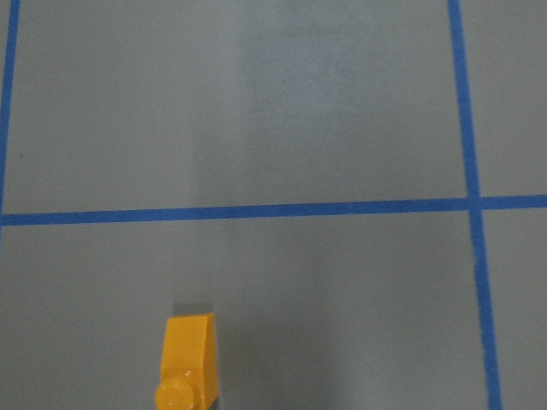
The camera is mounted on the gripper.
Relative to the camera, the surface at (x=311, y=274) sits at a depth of 0.312 m.
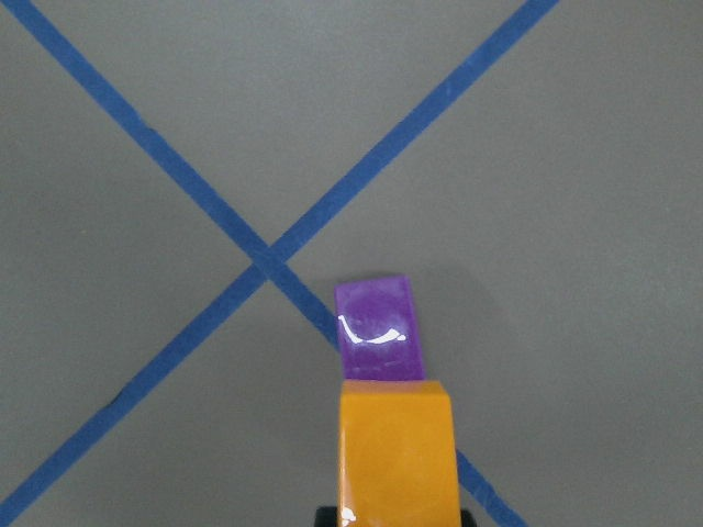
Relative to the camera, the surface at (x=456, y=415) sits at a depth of 0.224 m.
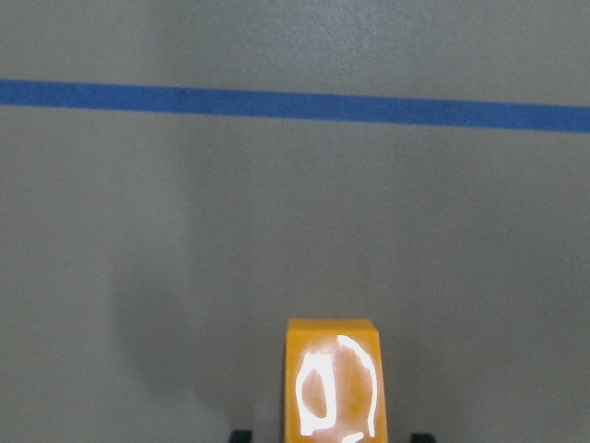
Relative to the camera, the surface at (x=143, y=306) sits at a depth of 0.163 m.
